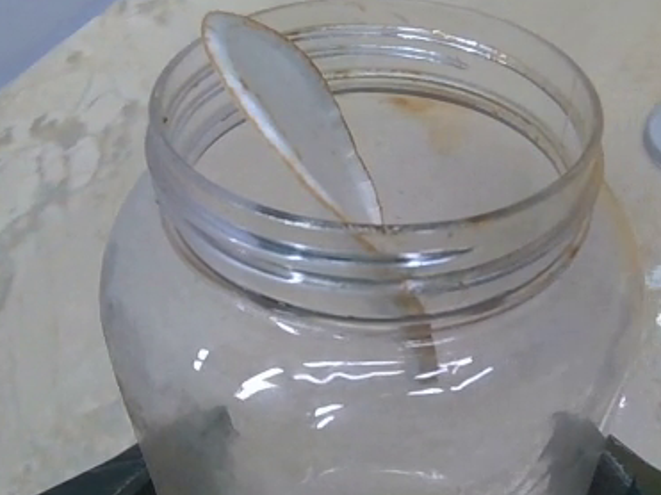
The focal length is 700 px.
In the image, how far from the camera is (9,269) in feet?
1.572

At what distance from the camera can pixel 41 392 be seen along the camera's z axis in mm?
426

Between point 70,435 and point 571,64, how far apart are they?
0.364 meters

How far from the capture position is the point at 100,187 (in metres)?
0.494

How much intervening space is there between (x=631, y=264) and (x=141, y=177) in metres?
0.317

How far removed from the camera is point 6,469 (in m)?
0.407

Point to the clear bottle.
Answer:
(375, 355)

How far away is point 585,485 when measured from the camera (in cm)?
10.6

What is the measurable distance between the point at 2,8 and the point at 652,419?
52.1cm

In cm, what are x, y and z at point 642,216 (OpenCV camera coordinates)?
(17.6, -1.8, 37.5)

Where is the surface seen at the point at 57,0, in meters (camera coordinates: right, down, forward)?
(-0.202, -0.184, 0.570)

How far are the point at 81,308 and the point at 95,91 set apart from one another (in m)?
0.179

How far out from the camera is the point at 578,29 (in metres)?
0.453

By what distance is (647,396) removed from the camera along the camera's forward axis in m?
0.326

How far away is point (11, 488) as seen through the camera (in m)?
0.400
